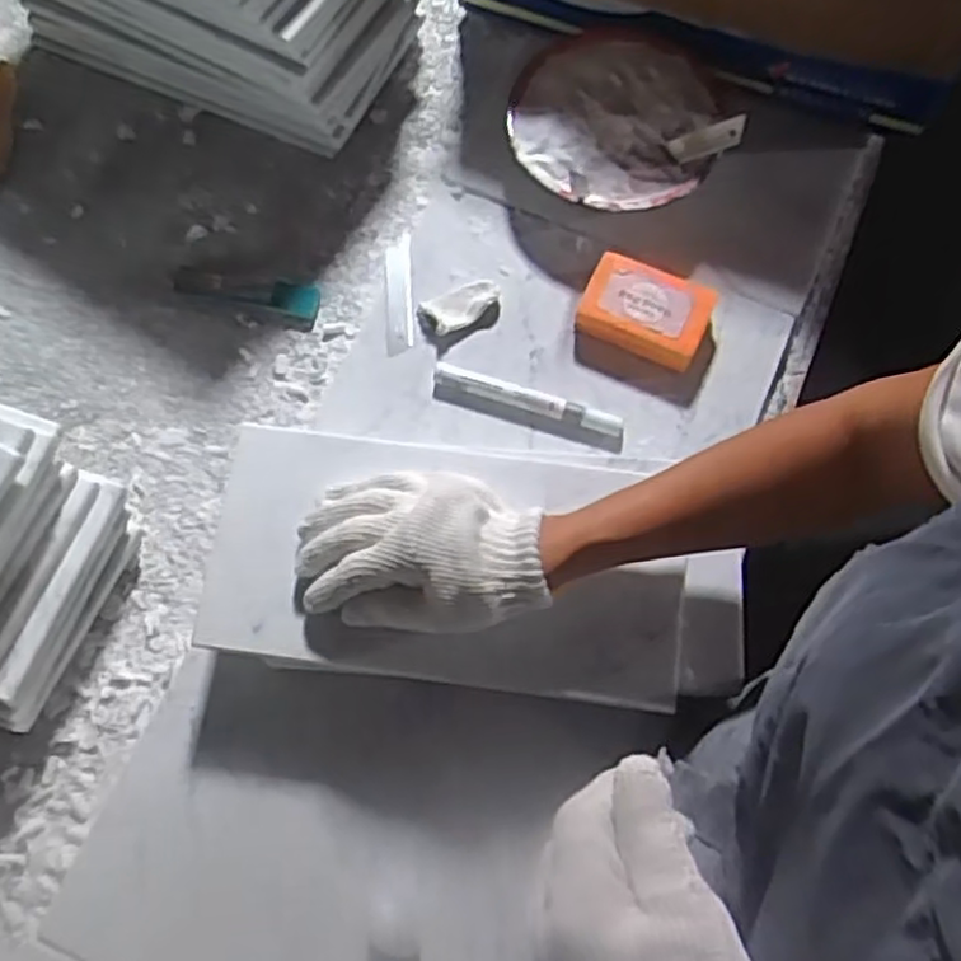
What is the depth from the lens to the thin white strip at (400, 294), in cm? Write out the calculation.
Edges: (399, 237), (400, 353)
True size across the line of sight: about 9.0 cm
Apparent size = sqrt((400 - 399)^2 + (353 - 237)^2) = 116 px
Focal length: about 910 px
Depth = focal length * true size / apparent size = 910 * 9.0 / 116 = 70.6 cm
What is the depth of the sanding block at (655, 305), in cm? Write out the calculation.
Edges: (586, 285), (705, 335)
True size across the line of sight: about 9.7 cm
Apparent size = sqrt((705 - 586)^2 + (335 - 285)^2) = 129 px
Depth = focal length * true size / apparent size = 910 * 9.7 / 129 = 68.4 cm
